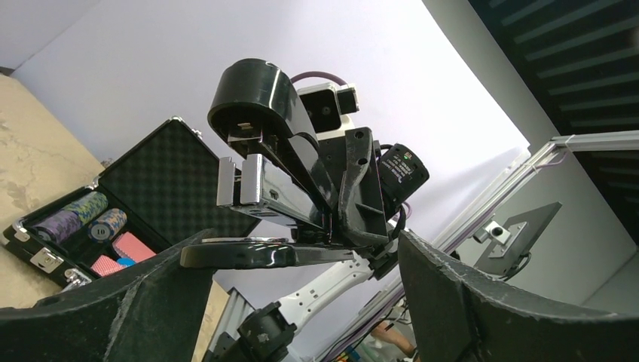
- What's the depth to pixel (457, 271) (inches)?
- Depth: 3.7 in.
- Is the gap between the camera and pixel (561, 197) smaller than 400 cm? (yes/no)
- Yes.
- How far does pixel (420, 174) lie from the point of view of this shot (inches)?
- Roughly 14.1 in from the viewpoint.
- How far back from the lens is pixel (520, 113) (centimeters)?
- That's 307.8 cm.
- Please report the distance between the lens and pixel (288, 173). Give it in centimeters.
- Maybe 13.8 cm.
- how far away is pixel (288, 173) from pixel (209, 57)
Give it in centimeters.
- Best guess: 77.5 cm.
